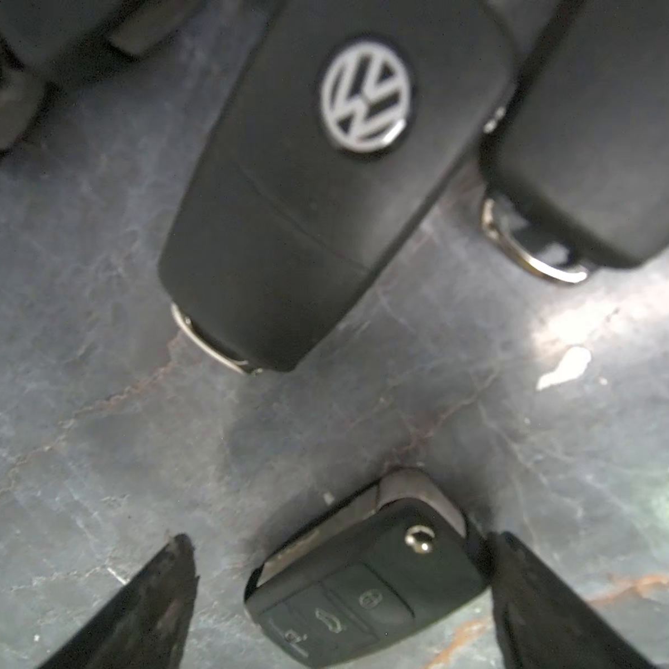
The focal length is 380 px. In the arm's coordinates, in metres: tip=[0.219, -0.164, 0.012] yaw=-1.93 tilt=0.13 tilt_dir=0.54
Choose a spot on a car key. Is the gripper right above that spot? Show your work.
Car key: pixel (366, 585)
Spot straight below the gripper: (341, 550)
Gap right in the picture: about 0.006 m
Gap up in the picture: about 0.000 m
Picture right, in the arm's axes = (cos(yaw), sin(yaw)) = (cos(-1.93), sin(-1.93)) = (-0.352, -0.936)
Picture up, in the arm's axes = (-sin(yaw), cos(yaw)) = (0.936, -0.352)
Move = gap right * picture right + gap up * picture up = 0.006 * (-0.352, -0.936) + 0.000 * (0.936, -0.352) = (-0.002, -0.006) m
Goal = tip + move = (0.219, -0.164) + (-0.002, -0.006) = (0.217, -0.170) m
Distance to move = sqrt((-0.002)^2 + (-0.006)^2) = 0.006 m
Lined up (within 0.02 m)? 0.006 < 0.02, so yes
